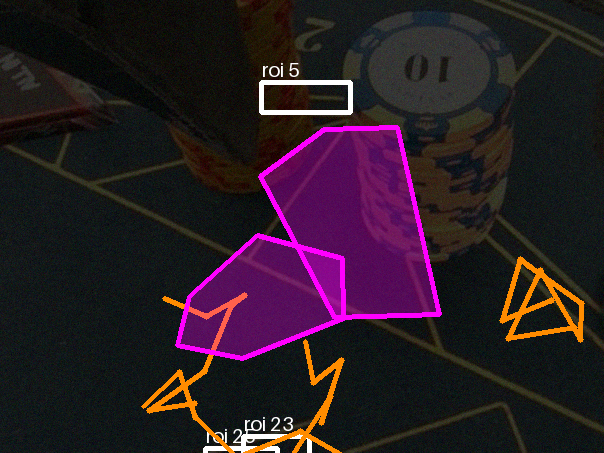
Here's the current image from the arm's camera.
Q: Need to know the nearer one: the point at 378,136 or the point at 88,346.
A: The point at 378,136.
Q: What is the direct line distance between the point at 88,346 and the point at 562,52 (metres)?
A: About 0.175 m.
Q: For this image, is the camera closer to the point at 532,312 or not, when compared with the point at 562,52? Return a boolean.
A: True
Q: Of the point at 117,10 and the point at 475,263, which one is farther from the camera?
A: The point at 475,263.
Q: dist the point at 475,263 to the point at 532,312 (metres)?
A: About 0.021 m.
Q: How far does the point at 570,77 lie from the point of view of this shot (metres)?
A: About 0.218 m.
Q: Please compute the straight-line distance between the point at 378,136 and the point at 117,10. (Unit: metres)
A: About 0.076 m.
